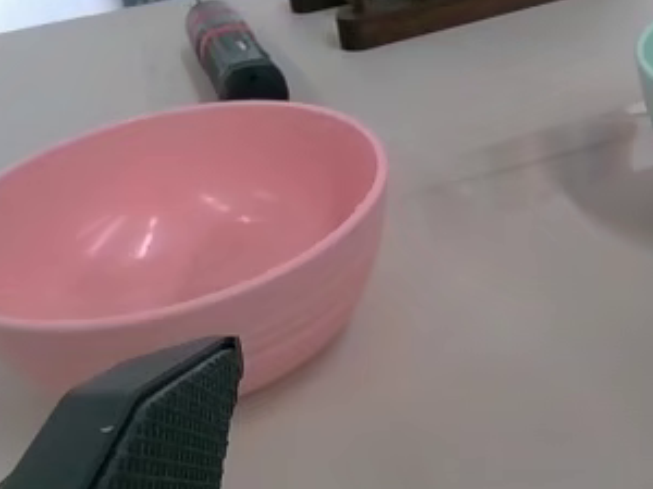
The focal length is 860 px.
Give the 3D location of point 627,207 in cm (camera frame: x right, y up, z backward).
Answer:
(11.9, 1.5, -32.9)

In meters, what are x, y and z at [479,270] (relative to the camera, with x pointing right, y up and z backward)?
(0.056, -0.010, -0.313)

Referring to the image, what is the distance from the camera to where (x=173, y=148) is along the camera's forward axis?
33.6 centimetres

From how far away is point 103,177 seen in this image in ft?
1.08

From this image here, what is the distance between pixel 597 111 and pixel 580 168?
0.06 metres

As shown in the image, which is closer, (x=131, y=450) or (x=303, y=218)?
(x=131, y=450)

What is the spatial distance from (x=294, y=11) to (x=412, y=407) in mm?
444

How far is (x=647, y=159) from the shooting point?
361 mm

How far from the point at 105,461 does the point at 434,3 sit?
0.50 meters

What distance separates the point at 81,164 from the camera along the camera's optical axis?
0.33m

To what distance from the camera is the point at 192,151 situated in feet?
1.11

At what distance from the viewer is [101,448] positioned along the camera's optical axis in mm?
72

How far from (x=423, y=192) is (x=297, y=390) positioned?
0.437 feet

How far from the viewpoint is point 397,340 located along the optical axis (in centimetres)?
28.5

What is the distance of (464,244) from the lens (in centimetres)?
33.2

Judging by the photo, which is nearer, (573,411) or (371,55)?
(573,411)

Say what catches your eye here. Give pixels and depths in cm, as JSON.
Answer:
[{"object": "table", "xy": [593, 418], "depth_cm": 23.4}, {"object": "pink bowl", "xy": [166, 240], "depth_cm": 33.4}, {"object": "screwdriver", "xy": [231, 44], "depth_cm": 47.9}]

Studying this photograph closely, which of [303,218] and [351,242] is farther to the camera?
[303,218]
